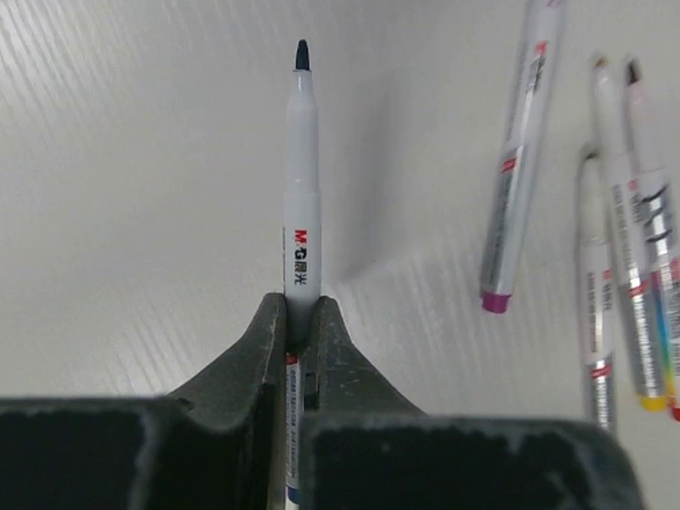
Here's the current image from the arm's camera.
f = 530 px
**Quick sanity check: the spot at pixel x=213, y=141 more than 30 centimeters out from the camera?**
No.

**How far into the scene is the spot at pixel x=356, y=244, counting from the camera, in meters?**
Close to 0.182 meters.

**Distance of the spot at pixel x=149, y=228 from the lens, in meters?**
The depth is 0.177 meters.

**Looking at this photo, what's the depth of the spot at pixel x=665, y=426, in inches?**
Estimated at 8.3 inches.

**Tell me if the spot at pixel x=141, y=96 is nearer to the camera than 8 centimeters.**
No.

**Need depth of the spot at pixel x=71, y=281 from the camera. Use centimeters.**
Approximately 18.0 centimeters.

